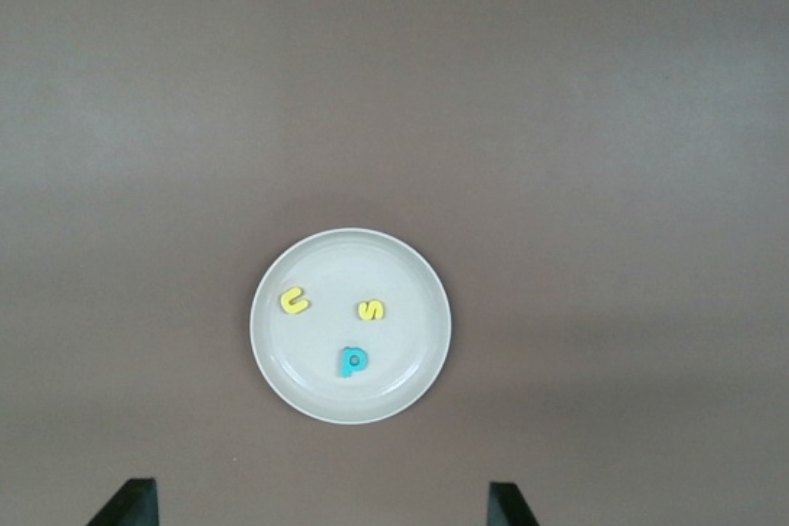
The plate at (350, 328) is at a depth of 57 centimetres.
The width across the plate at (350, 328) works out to 20 centimetres.
